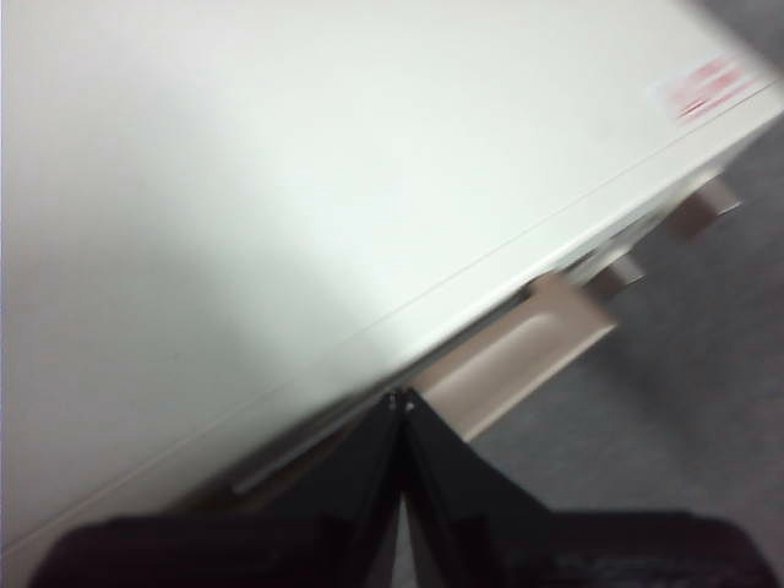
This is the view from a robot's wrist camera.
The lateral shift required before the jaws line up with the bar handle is 35 mm right.
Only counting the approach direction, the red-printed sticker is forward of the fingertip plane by 123 mm.
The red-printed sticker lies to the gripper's right.
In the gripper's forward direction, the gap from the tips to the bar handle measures 44 mm.
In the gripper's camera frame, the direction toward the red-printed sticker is up.
